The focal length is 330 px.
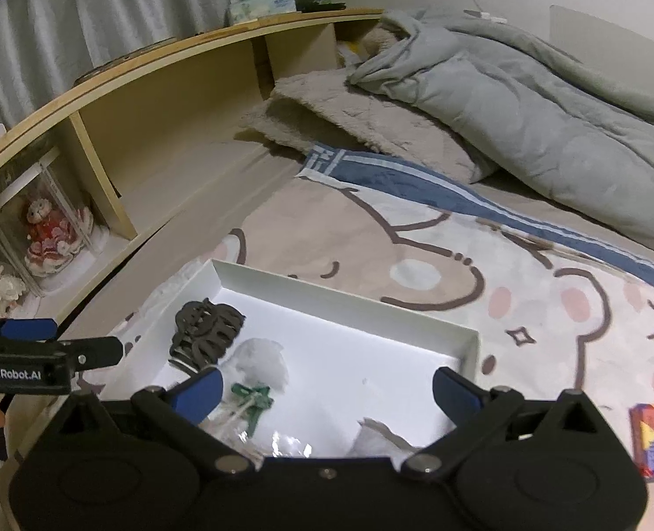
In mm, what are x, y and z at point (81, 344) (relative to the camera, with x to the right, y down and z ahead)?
(-142, 42, 147)

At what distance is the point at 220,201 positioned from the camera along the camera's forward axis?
22.91 inches

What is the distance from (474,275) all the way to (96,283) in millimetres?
572

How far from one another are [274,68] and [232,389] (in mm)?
984

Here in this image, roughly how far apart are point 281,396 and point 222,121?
2.694ft

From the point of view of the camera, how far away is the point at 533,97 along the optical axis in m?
0.48

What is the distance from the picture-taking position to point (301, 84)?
0.56m

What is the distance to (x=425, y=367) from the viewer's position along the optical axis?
12.15 inches

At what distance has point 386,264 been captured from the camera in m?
0.42

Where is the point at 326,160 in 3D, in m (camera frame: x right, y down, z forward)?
(-0.001, -0.192, 0.580)

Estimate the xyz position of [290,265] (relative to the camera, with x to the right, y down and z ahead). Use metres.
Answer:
(-0.047, 0.000, 0.429)

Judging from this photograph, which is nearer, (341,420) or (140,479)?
(140,479)

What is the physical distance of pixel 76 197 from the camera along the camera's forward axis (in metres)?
0.45

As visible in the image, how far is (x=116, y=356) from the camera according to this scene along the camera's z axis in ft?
0.56

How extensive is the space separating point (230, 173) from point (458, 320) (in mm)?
510

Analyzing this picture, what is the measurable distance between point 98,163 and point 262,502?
534mm

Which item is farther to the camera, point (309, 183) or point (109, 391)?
point (309, 183)

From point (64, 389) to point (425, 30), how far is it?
66.7 cm

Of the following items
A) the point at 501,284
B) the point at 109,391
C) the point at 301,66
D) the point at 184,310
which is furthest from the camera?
the point at 301,66

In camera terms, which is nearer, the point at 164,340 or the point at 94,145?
the point at 164,340

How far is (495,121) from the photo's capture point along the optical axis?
46.6 cm

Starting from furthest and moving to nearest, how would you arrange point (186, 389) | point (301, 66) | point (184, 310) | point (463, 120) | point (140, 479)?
point (301, 66), point (463, 120), point (184, 310), point (186, 389), point (140, 479)

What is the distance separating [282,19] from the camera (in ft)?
1.92
